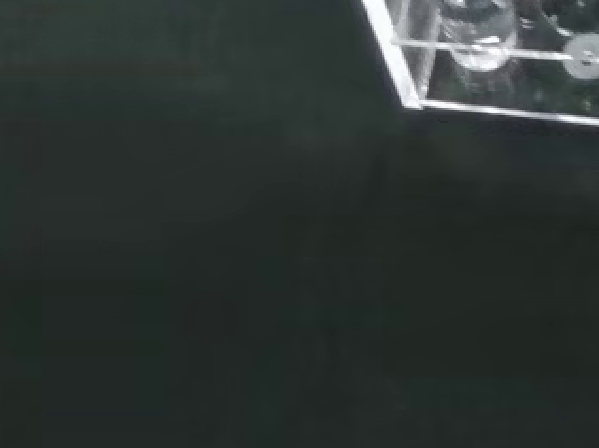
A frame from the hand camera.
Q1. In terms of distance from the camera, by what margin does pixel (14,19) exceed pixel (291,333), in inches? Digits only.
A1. 1.9

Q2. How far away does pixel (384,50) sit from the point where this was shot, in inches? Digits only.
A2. 9.9

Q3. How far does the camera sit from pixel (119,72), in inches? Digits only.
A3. 11.9

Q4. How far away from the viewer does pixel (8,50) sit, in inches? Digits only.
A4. 12.4

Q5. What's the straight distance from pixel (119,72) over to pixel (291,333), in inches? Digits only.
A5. 3.4

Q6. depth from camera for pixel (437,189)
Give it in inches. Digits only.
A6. 10.7

